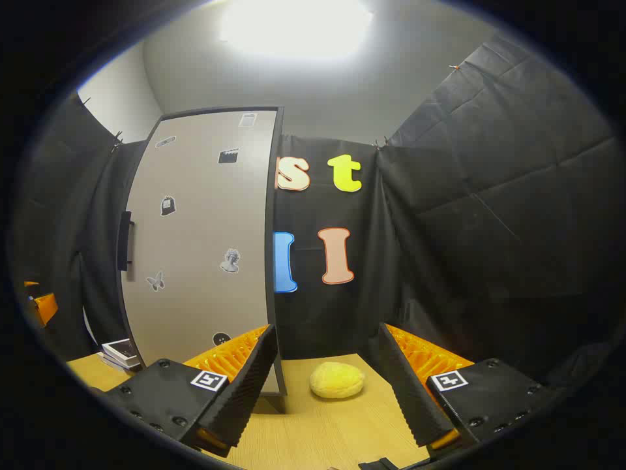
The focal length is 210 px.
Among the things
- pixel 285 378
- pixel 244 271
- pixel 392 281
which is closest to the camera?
pixel 244 271

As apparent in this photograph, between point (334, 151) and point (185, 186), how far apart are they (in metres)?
0.96

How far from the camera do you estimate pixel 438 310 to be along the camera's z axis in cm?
66.2

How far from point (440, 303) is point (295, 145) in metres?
1.17

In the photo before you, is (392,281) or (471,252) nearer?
(471,252)

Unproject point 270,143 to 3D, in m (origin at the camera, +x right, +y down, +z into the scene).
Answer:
(-0.101, -0.239, 0.435)

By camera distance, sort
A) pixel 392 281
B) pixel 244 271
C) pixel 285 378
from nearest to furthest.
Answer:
pixel 244 271
pixel 285 378
pixel 392 281

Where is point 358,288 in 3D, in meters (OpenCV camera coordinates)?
(0.214, 0.291, 0.945)

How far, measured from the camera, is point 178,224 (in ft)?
1.24

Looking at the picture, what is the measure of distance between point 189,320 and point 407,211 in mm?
924

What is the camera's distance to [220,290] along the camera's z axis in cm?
35.7

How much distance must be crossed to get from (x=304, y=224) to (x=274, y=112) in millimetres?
612

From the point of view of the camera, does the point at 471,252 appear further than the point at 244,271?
Yes

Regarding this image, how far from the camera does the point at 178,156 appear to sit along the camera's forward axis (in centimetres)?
40.5

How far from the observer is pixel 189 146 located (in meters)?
0.41

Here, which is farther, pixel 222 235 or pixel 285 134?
pixel 285 134

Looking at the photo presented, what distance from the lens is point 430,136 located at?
687 mm

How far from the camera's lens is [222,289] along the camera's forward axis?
35.8cm

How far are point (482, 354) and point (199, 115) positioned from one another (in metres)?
1.24

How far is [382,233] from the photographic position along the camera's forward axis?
3.281ft

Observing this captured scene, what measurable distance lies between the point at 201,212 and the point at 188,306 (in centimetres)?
21.9

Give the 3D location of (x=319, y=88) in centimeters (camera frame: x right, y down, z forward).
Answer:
(2.3, -143.8, 137.4)

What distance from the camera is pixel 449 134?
1.904 feet
